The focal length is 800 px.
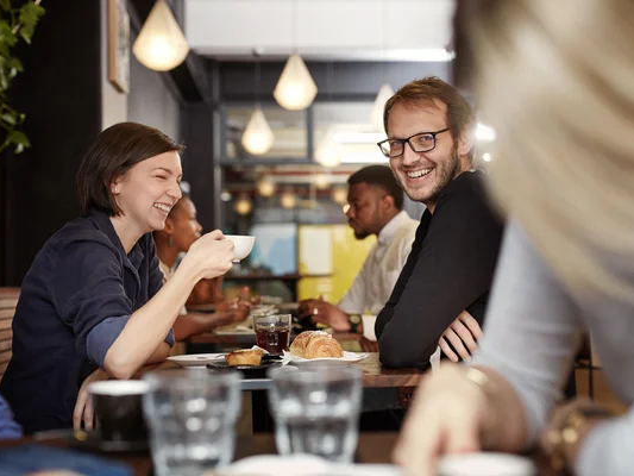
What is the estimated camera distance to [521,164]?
2.82 feet

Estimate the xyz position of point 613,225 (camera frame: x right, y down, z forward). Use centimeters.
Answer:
(31, -1, 83)

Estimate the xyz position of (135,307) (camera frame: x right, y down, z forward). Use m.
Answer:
(-0.60, 0.23, 2.62)

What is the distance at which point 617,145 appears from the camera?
82 centimetres

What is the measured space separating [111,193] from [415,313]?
103 cm

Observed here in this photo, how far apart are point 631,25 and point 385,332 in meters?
1.52

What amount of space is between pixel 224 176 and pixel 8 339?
8.55 meters

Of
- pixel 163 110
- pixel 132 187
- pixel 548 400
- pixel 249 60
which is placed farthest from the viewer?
pixel 249 60

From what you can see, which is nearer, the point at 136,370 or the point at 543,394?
the point at 543,394

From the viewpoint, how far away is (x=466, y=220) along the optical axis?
227cm

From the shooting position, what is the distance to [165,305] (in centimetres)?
200

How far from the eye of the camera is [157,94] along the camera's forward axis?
8608 mm

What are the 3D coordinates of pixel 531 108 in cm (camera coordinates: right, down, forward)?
(23, -14, 84)

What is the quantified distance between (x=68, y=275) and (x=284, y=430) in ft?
4.56

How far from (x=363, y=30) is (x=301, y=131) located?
200 centimetres

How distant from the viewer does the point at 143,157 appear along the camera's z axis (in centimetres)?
258

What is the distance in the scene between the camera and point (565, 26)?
81 cm

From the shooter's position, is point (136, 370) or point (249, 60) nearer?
point (136, 370)

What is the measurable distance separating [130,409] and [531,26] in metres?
0.71

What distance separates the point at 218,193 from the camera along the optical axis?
37.2 ft

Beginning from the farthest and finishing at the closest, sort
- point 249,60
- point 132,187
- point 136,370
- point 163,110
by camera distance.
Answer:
point 249,60
point 163,110
point 132,187
point 136,370

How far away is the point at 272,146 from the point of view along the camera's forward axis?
11.5 meters
